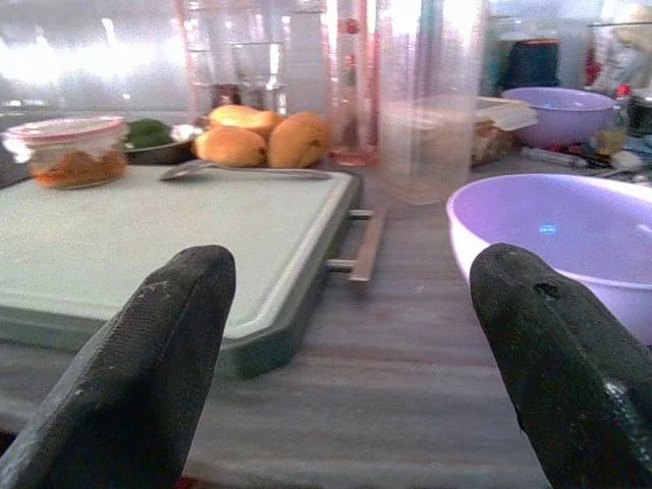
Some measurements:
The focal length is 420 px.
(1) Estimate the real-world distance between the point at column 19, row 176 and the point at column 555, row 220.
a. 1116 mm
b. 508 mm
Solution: b
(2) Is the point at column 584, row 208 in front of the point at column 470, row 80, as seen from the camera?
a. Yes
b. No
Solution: a
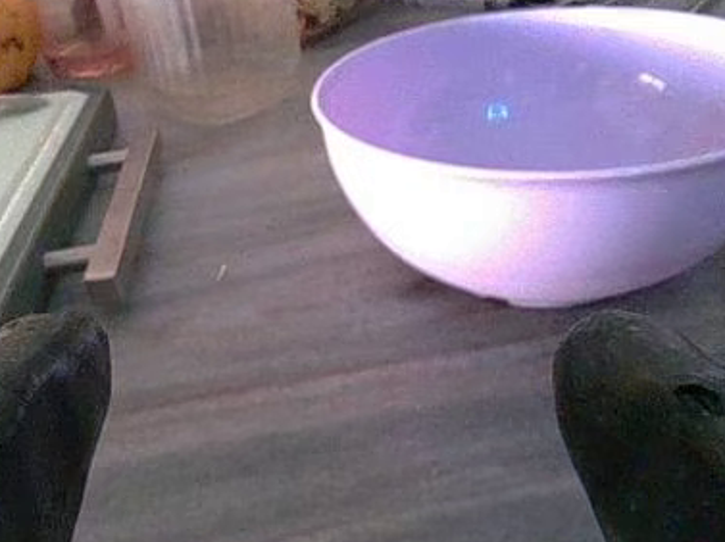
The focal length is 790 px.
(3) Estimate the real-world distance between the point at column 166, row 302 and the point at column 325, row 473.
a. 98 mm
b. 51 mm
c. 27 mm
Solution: a
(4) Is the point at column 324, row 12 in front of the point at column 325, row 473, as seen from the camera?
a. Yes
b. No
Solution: b
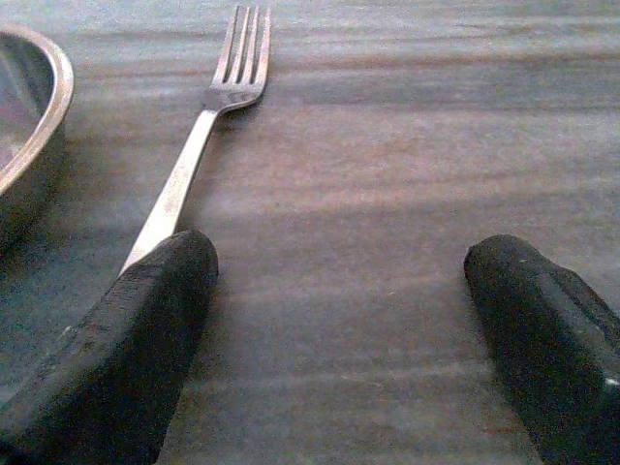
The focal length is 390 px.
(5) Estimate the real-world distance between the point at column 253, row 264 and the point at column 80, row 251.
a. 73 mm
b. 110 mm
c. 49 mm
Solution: c
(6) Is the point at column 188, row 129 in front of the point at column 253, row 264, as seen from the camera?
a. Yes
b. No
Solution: b
